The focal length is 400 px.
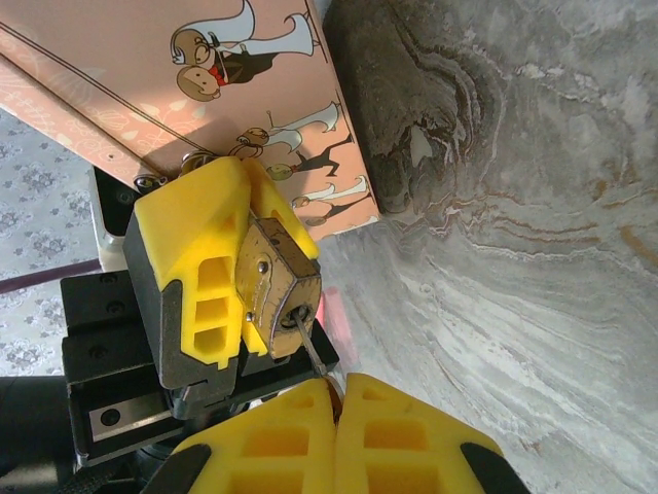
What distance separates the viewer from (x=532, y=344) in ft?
0.425

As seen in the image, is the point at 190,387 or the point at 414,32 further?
the point at 414,32

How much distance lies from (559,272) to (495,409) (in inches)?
2.98

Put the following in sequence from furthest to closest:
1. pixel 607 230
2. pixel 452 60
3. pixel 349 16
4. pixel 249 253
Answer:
pixel 349 16
pixel 452 60
pixel 249 253
pixel 607 230

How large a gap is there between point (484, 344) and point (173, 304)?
0.117 metres

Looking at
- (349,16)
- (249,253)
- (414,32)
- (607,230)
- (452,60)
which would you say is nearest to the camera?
(607,230)

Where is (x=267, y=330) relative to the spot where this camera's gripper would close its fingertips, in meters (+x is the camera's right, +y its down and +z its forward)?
(-0.018, -0.012, 0.018)

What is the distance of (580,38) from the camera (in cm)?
9.1

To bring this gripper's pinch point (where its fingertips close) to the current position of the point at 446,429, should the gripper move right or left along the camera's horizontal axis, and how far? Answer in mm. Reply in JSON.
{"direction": "right", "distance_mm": 19}

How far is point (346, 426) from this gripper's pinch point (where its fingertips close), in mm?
25

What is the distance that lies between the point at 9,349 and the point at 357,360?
1.977 feet

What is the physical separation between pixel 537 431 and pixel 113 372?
149mm

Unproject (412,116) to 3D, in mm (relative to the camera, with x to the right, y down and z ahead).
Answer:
(38, -60, 183)

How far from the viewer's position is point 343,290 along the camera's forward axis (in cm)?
41.3

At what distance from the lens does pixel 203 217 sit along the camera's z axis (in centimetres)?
11.2

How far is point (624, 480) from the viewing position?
0.103m

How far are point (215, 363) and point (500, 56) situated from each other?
13.0 centimetres

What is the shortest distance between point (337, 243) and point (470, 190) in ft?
0.829

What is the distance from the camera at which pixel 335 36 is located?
0.275 metres

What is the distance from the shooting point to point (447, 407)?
0.677 feet

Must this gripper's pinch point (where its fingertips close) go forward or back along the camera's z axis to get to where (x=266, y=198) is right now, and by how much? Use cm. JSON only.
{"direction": "forward", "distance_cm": 2.6}

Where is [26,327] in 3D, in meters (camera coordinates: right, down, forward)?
(-0.503, 0.133, 0.657)

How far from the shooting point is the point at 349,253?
1.182 ft

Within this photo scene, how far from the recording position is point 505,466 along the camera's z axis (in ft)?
0.188

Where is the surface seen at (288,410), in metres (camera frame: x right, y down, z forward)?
(-0.008, 0.031, 0.076)

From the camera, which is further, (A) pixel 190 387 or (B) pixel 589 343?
(A) pixel 190 387

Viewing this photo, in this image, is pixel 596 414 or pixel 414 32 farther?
pixel 414 32
